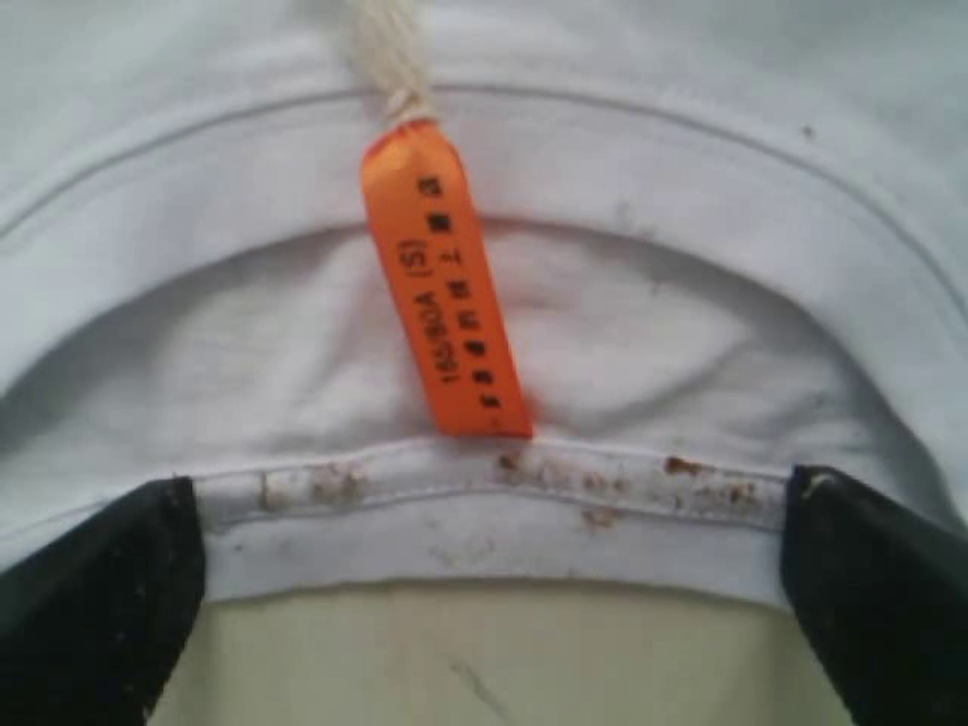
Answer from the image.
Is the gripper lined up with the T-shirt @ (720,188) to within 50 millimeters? no
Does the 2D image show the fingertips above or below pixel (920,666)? above
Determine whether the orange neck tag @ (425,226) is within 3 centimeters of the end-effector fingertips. no
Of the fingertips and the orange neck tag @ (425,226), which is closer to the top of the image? the orange neck tag @ (425,226)
